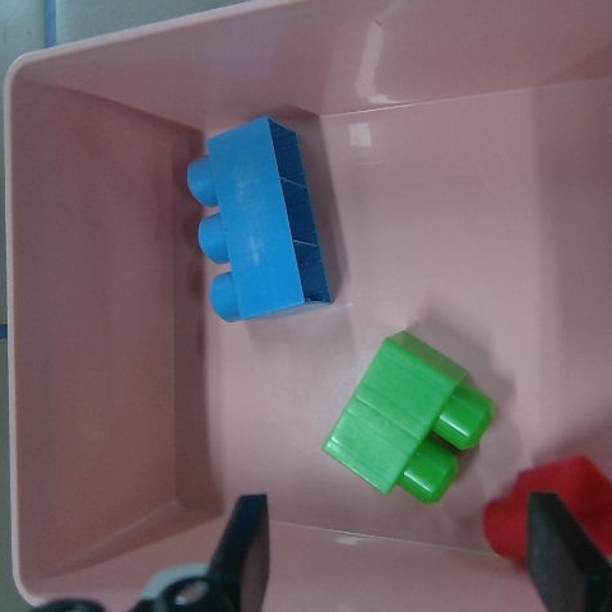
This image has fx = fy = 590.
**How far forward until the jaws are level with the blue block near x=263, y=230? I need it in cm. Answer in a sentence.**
The remaining forward travel before the fingers are even with the blue block near x=263, y=230 is 14.0 cm.

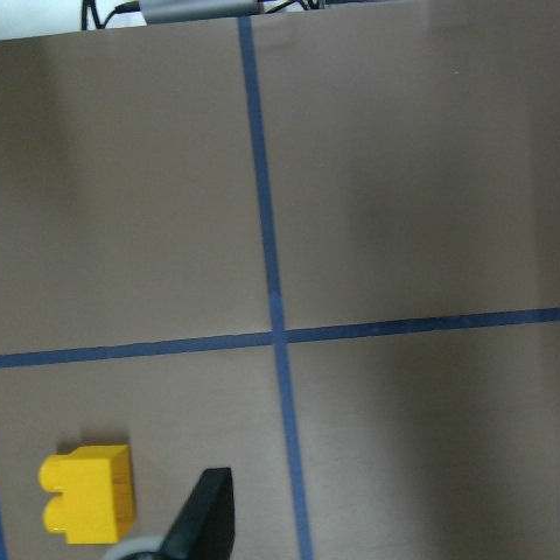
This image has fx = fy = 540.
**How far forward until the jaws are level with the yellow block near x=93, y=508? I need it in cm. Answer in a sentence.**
The remaining forward travel before the fingers are even with the yellow block near x=93, y=508 is 21.8 cm.

